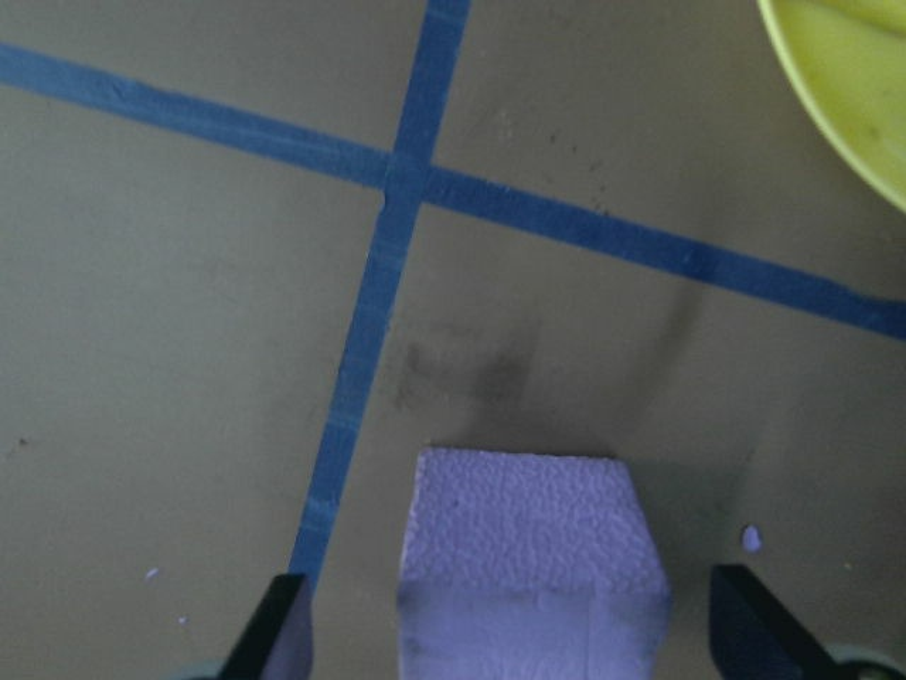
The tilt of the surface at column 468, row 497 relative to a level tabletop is 89°.
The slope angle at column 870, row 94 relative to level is 13°.
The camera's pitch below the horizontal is 72°.
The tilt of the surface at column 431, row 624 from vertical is 87°.
